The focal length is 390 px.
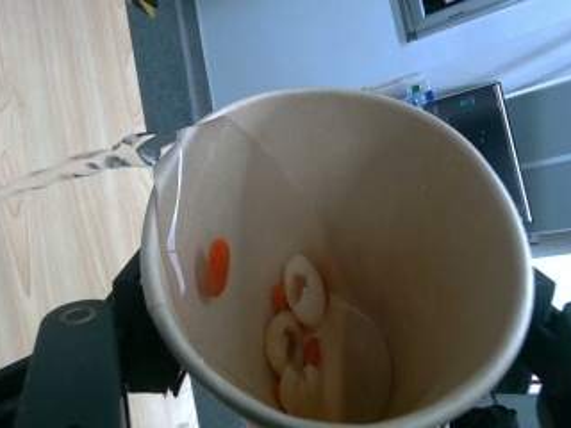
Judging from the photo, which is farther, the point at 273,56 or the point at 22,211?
the point at 273,56

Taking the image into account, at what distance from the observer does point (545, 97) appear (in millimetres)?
1864

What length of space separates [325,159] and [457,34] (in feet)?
4.731

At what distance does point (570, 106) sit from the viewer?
72.12 inches

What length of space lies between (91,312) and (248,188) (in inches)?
2.47

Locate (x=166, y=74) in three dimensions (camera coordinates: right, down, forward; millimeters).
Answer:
(-476, -562, 1545)

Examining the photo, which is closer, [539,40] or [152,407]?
[152,407]

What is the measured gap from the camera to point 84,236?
40.6 centimetres

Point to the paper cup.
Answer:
[341, 259]

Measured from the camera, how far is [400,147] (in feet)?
0.381

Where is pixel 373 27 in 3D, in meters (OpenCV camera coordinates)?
(0.322, -0.679, 1.408)

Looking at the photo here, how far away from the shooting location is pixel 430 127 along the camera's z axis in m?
0.106

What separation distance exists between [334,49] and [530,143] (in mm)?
1137

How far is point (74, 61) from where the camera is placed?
43.7 cm

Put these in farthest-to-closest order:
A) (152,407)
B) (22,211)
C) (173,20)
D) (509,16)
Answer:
(173,20), (509,16), (152,407), (22,211)

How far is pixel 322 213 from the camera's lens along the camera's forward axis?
14.5 cm

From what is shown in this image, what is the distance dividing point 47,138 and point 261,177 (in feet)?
1.180

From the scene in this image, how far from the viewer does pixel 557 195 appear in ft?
6.148
